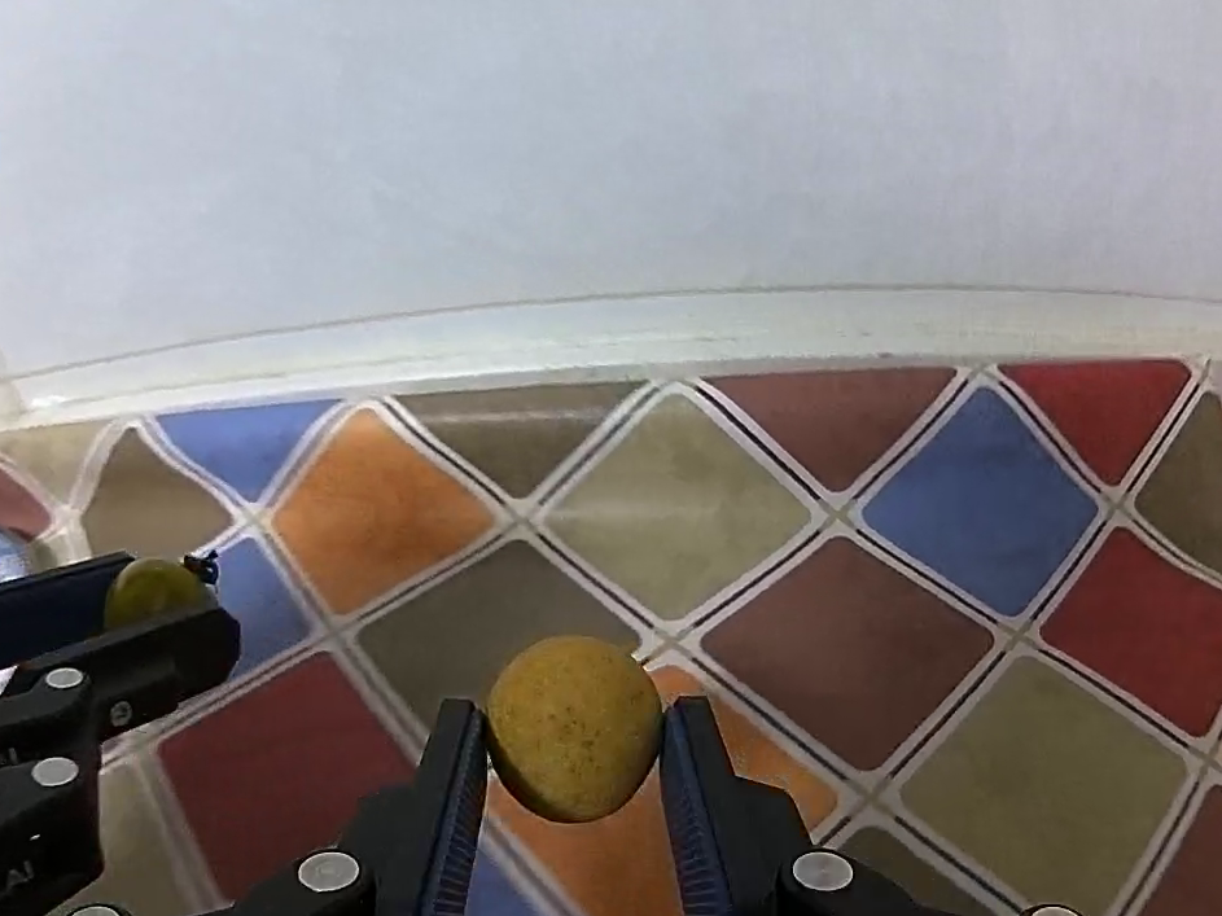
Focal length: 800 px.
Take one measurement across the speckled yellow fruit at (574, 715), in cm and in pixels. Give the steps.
Actual span ≈ 2.9 cm
Endpoints: (574, 634), (574, 824)
Span in pixels = 824 - 634 = 190 px
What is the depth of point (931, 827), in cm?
17.7
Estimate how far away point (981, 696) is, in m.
0.203
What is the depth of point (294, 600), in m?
0.266
